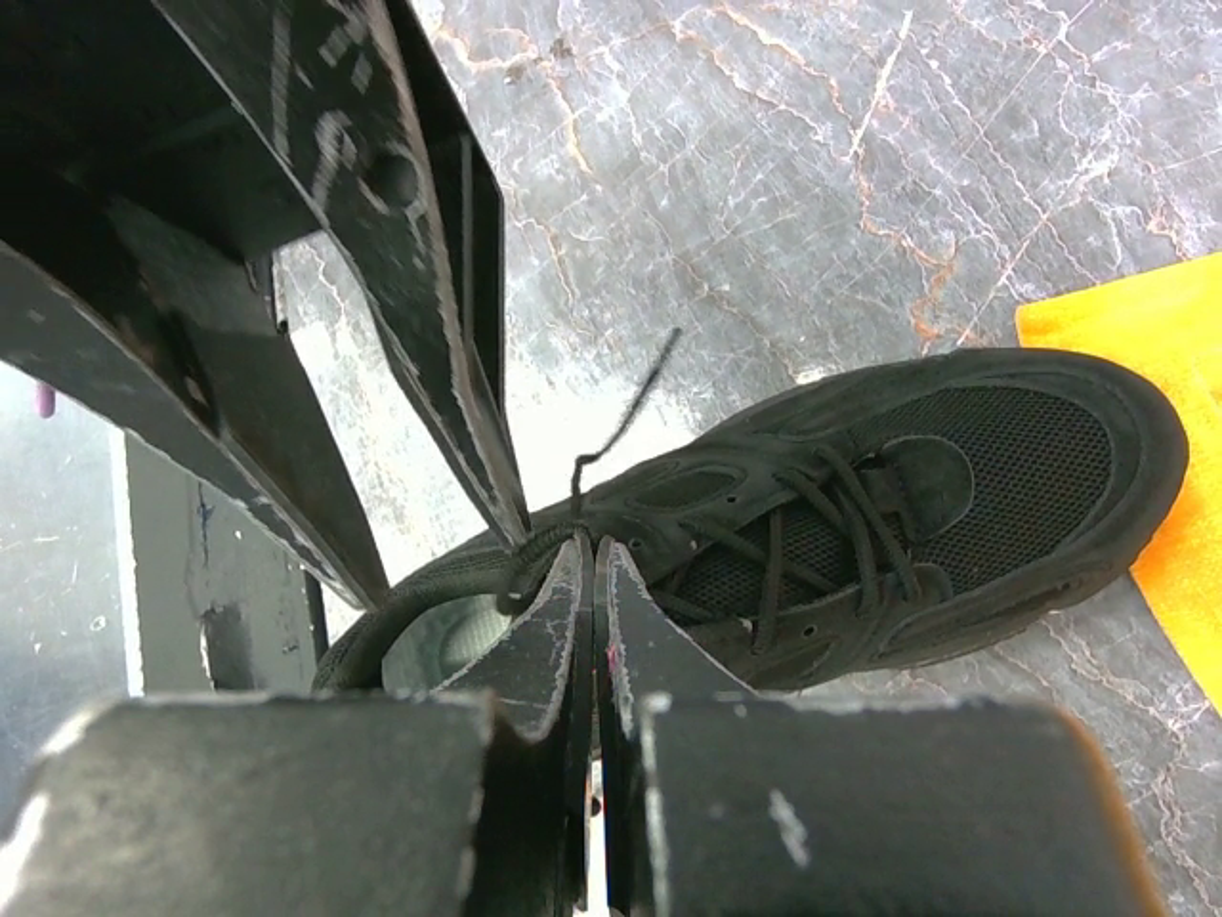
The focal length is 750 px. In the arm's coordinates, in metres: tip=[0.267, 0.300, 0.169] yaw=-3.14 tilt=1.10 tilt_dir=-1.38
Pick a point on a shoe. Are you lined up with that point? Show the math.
Shoe: at (884, 516)
Going straight down, the gripper lands at: (669, 577)
Error right in the picture ≈ 0.056 m
Error up in the picture ≈ 0.017 m
Picture right, in the arm's axes = (cos(yaw), sin(yaw)) = (cos(-3.14), sin(-3.14)) = (-1.000, -0.002)
Picture up, in the arm's axes = (-sin(yaw), cos(yaw)) = (0.002, -1.000)
Move = error right × picture right + error up × picture up = 0.056 × (-1.000, -0.002) + 0.017 × (0.002, -1.000) = (-0.056, -0.017) m
New position = tip + move = (0.267, 0.300) + (-0.056, -0.017) = (0.211, 0.283) m
Distance to move = √((-0.056)² + (-0.017)²) = 0.059 m
Lined up (within 0.02 m)? 0.059 ≥ 0.02, so no
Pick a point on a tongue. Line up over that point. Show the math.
Tongue: at (919, 478)
Going straight down, the gripper lands at: (669, 577)
Error right in the picture ≈ 0.065 m
Error up in the picture ≈ 0.027 m
Picture right, in the arm's axes = (cos(yaw), sin(yaw)) = (cos(-3.14), sin(-3.14)) = (-1.000, -0.002)
Picture up, in the arm's axes = (-sin(yaw), cos(yaw)) = (0.002, -1.000)
Move = error right × picture right + error up × picture up = 0.065 × (-1.000, -0.002) + 0.027 × (0.002, -1.000) = (-0.065, -0.027) m
New position = tip + move = (0.267, 0.300) + (-0.065, -0.027) = (0.202, 0.273) m
Distance to move = √((-0.065)² + (-0.027)²) = 0.070 m
Lined up before moving (within 0.02 m)? 0.070 ≥ 0.02, so no
